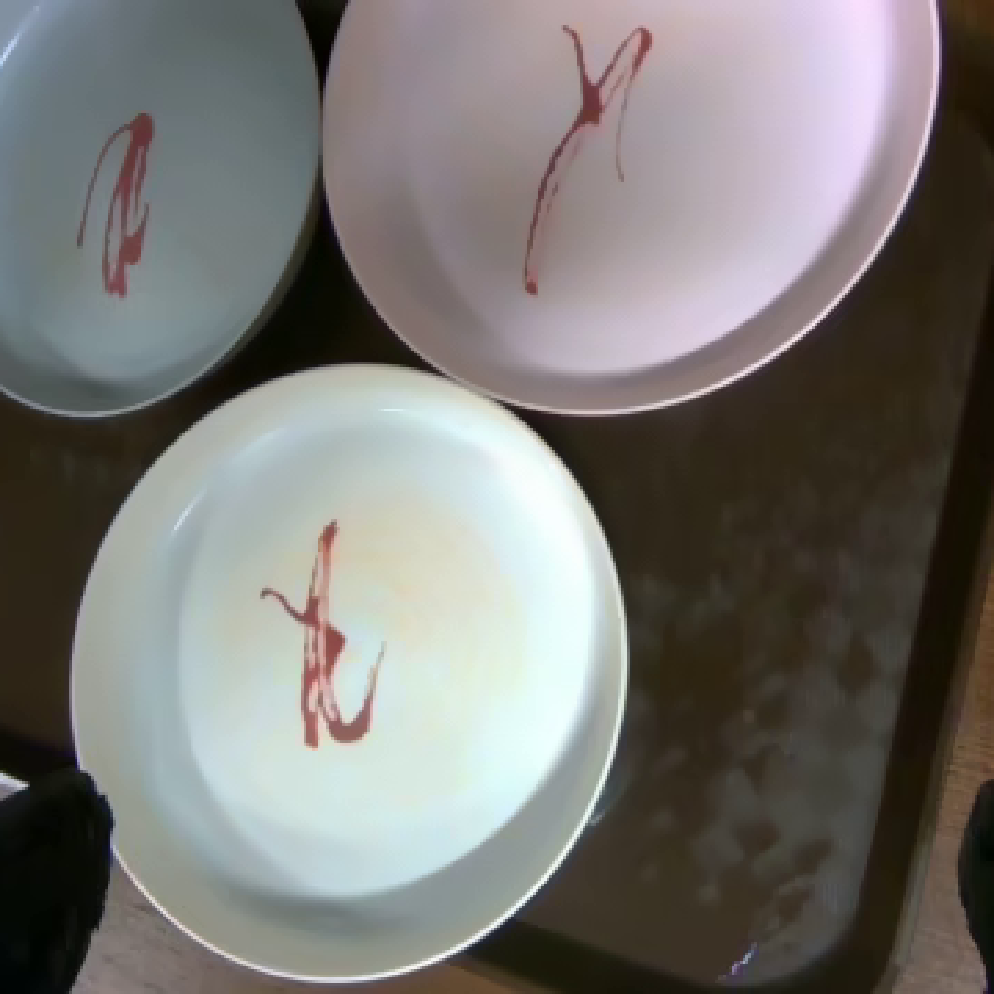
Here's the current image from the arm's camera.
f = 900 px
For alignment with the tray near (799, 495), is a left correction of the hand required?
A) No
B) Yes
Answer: A
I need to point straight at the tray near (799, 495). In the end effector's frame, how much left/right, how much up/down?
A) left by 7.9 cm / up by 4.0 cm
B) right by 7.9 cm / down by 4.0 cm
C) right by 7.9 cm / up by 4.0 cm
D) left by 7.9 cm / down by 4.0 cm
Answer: B
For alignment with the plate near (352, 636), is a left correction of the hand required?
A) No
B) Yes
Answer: B
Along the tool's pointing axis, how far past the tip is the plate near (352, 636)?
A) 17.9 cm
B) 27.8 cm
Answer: A
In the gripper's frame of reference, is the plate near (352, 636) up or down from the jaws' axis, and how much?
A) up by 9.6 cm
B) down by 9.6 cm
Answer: B
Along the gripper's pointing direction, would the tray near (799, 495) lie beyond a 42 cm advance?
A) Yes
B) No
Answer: B
